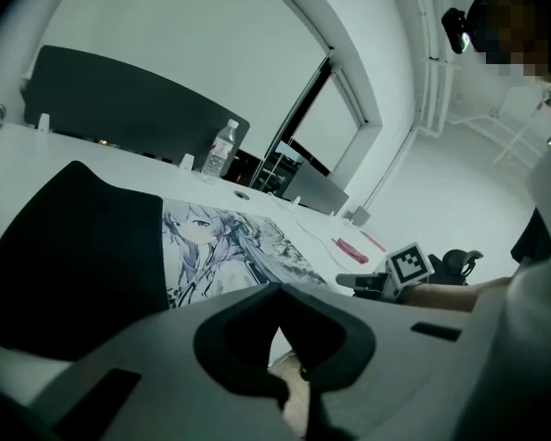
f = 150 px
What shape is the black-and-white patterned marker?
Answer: The marker is square.
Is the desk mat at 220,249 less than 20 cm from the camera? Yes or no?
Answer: no
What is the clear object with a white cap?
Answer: A plastic water bottle
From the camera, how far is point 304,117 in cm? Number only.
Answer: 87
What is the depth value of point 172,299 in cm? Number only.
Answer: 15
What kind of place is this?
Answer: An office with white desks
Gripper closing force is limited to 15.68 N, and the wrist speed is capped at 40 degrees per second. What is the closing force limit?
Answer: The gripper's closing force is limited to 15.68 N.
